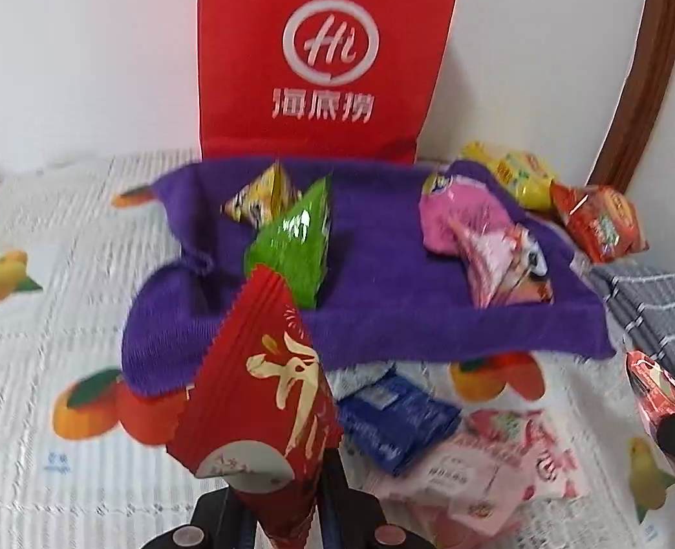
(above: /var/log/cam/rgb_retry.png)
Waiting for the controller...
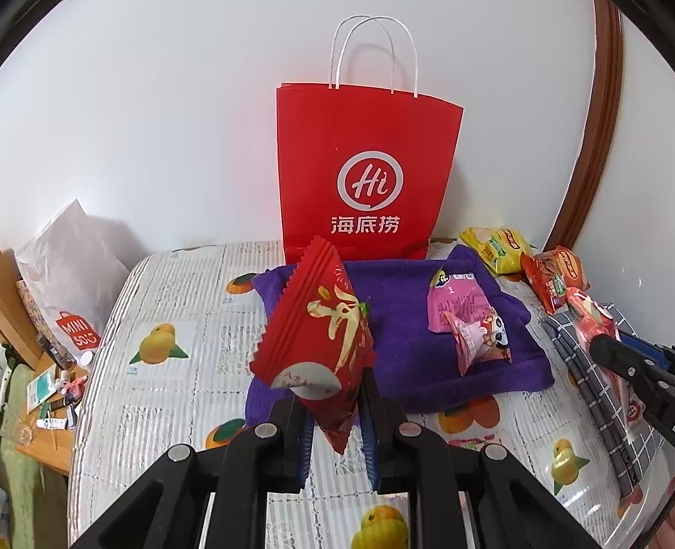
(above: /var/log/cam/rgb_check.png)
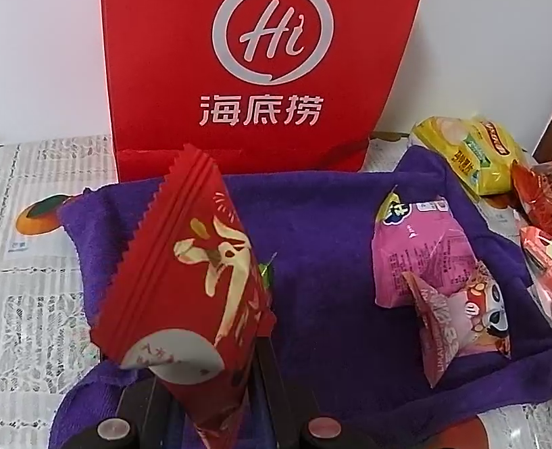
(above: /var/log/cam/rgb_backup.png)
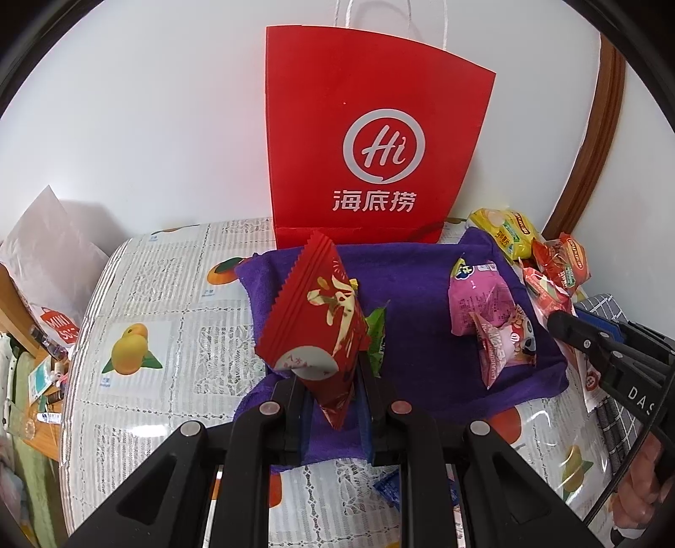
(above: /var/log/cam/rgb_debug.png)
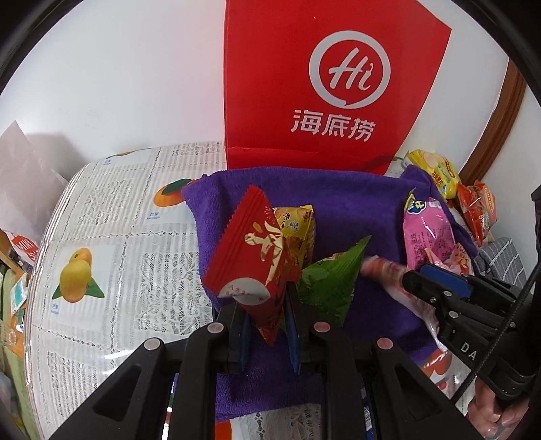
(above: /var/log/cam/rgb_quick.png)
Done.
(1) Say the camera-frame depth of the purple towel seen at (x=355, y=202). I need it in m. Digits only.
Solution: 0.237
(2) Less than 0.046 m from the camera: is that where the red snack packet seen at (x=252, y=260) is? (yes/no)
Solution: No.
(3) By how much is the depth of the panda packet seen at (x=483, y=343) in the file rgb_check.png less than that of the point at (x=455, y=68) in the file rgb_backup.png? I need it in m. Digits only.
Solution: 0.180
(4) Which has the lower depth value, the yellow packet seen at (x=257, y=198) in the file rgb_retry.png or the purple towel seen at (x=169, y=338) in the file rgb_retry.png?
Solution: purple towel
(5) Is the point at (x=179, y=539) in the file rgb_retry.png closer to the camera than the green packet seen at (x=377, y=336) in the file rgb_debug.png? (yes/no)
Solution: Yes.
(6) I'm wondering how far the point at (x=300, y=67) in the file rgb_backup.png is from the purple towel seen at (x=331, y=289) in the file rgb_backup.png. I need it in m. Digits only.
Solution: 0.164
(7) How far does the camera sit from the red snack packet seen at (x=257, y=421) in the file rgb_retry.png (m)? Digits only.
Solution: 0.070
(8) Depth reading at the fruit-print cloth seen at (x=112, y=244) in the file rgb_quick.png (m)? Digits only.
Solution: 0.179
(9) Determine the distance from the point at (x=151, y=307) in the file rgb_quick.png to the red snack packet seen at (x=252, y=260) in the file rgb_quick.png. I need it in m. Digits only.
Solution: 0.131
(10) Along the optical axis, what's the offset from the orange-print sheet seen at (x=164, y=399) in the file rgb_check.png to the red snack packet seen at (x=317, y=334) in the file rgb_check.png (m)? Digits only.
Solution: -0.177
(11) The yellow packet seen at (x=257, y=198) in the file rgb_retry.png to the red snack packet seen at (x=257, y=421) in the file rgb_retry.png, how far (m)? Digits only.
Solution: 0.235
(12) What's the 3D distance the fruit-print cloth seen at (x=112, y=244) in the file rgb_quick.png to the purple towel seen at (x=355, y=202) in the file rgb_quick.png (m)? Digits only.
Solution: 0.287
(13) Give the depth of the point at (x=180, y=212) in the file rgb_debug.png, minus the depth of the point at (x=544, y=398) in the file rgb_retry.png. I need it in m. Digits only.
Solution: 0.098
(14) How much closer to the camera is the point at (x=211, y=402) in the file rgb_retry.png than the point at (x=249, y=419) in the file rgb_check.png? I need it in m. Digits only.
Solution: 0.172
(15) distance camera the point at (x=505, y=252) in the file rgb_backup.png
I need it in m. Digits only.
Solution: 0.330
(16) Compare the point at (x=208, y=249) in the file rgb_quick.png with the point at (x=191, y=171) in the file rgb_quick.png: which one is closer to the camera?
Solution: point at (x=208, y=249) in the file rgb_quick.png
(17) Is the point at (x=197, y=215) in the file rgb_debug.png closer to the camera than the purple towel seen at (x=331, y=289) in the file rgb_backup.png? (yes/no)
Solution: No.
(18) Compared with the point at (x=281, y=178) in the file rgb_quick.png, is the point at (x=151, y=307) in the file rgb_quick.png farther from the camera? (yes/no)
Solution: No.
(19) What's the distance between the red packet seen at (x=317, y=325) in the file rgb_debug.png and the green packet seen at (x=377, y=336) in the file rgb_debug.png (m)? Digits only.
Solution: 0.125
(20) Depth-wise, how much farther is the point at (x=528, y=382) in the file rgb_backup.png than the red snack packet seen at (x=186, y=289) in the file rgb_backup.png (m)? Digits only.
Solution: 0.177
